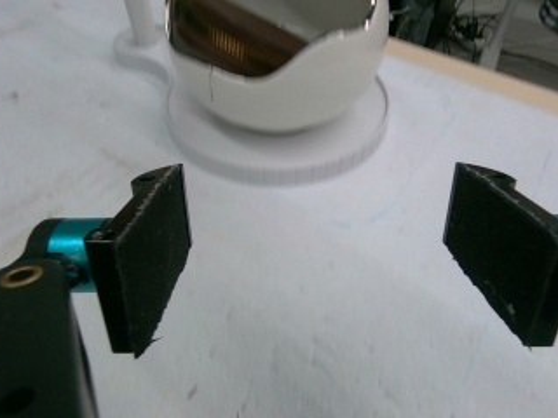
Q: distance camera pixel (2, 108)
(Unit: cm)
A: 29.5 cm
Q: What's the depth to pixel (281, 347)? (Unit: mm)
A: 175 mm
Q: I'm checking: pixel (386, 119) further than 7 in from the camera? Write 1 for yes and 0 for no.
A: 1
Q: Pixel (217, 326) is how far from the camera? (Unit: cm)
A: 18.2 cm
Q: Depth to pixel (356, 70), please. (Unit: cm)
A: 20.8 cm
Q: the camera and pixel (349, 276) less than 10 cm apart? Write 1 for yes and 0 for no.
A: 0
